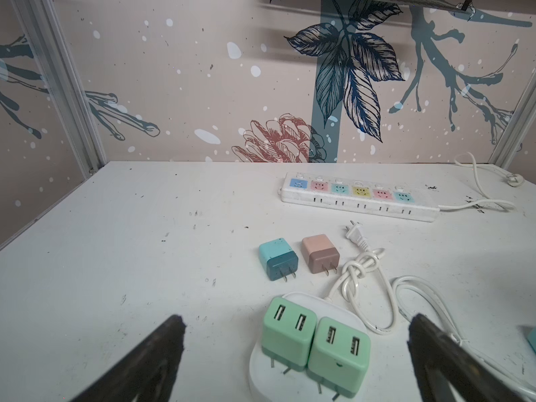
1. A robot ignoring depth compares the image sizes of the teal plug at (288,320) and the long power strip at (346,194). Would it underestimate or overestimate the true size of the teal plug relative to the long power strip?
Overestimate.
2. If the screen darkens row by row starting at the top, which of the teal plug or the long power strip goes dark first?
The long power strip.
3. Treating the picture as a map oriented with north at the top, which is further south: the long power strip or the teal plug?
The teal plug.
